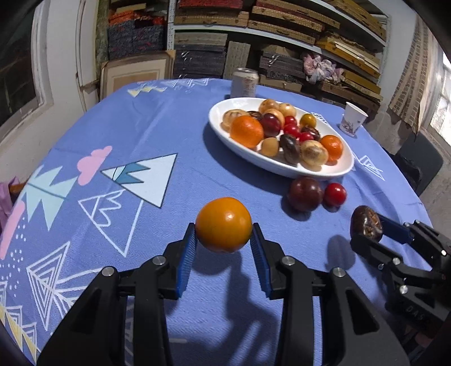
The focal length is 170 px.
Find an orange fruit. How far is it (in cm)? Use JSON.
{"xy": [223, 224], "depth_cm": 10.1}
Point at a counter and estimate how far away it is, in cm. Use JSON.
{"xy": [169, 118], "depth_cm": 30.7}
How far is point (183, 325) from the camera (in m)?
0.10
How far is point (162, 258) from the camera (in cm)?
7.8
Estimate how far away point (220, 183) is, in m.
0.20
